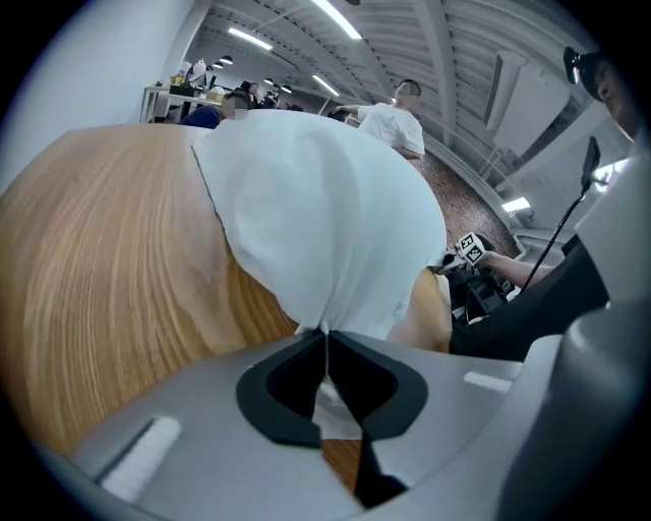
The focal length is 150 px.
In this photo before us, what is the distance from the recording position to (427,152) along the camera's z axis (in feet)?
11.173

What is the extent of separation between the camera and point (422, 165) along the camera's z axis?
3.588 metres

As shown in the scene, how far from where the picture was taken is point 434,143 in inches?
119.03

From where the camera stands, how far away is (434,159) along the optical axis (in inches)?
131.72
